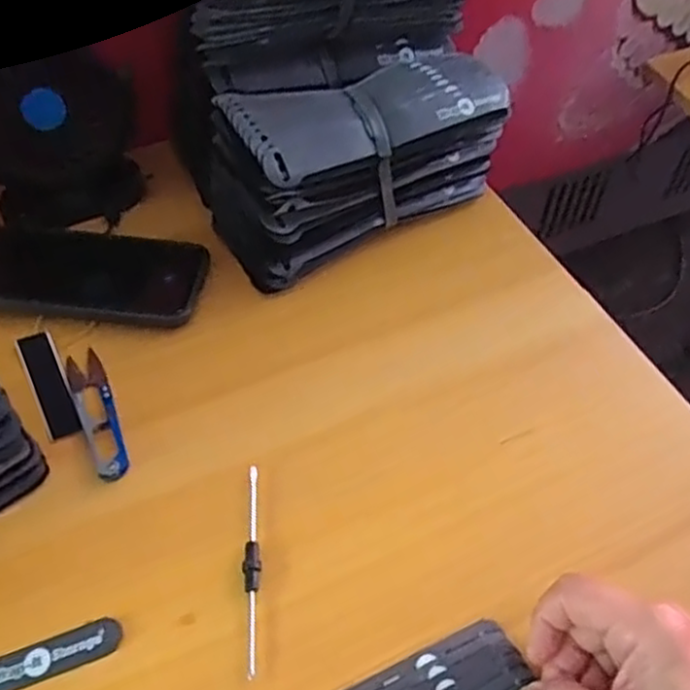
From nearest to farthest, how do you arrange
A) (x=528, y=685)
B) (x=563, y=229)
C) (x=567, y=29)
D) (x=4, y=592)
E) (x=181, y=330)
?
(x=528, y=685) → (x=4, y=592) → (x=181, y=330) → (x=567, y=29) → (x=563, y=229)

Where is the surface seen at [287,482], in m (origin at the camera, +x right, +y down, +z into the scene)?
(-0.034, 0.080, 0.426)

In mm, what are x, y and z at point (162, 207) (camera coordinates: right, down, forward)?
(-144, -109, 575)

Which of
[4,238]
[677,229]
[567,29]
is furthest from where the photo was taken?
[677,229]

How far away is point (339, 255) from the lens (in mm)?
545

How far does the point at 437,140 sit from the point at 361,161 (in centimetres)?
6.7

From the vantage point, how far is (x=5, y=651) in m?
0.373

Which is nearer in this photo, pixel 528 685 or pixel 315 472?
pixel 528 685

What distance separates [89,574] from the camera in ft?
1.300

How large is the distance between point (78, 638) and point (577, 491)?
11.38 inches

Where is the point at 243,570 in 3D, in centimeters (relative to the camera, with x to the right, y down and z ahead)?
(-5.5, 12.2, 39.3)

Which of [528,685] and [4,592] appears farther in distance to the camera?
[4,592]

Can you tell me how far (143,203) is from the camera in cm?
57.9

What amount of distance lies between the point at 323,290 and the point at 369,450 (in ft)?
0.436

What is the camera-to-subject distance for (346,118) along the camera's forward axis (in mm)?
496

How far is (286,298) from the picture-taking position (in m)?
0.515

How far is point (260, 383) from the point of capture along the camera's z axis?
0.472m

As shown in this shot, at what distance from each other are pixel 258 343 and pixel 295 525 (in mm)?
136

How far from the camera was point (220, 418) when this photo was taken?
17.86 inches

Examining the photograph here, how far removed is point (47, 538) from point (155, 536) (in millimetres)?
63

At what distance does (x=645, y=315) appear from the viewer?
3.966ft

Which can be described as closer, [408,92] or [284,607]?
[284,607]

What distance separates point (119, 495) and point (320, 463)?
0.118m
